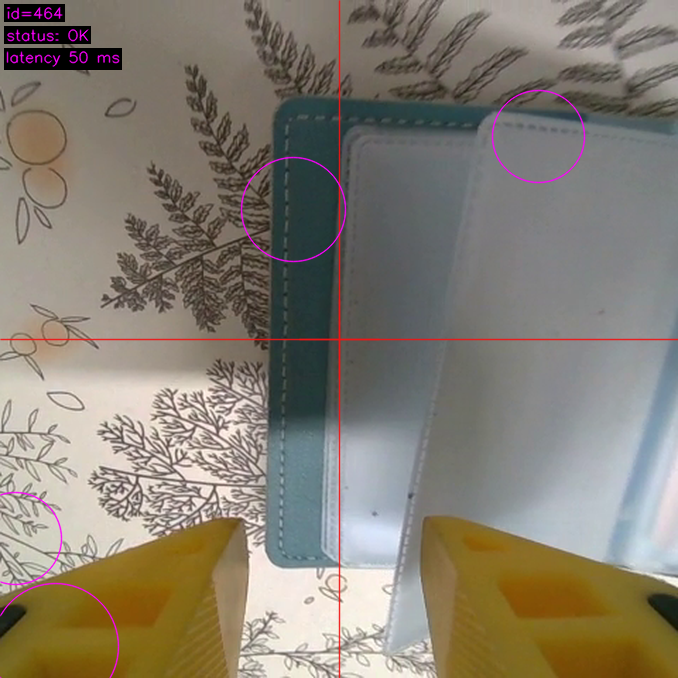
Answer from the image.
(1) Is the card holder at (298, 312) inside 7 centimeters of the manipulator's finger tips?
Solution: yes
